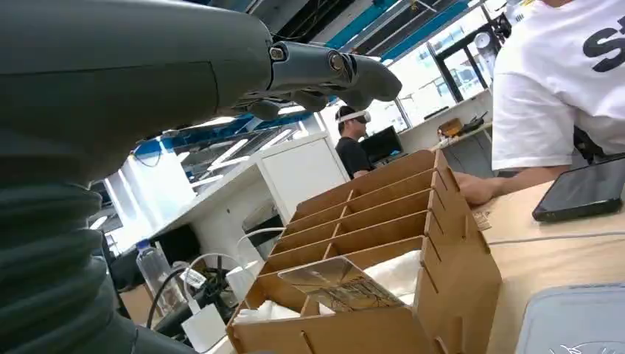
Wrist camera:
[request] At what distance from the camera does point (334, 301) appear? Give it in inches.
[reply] 7.8
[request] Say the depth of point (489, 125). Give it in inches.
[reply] 83.4
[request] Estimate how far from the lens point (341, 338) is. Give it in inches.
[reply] 8.3
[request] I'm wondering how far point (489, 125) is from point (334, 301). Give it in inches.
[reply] 89.7
